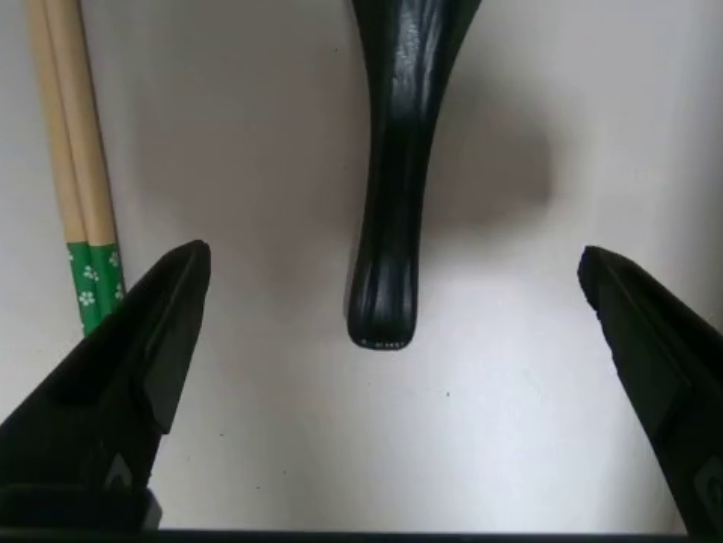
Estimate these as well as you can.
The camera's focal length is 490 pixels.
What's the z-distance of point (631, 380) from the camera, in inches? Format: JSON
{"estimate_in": 4.0}
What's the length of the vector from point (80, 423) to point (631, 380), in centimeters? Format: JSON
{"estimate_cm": 10.1}
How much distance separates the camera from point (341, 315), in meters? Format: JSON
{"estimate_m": 0.160}
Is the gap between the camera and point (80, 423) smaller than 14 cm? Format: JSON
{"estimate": true}
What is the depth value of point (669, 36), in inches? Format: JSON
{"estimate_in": 5.3}
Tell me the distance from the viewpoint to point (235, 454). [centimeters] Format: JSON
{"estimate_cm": 17.3}
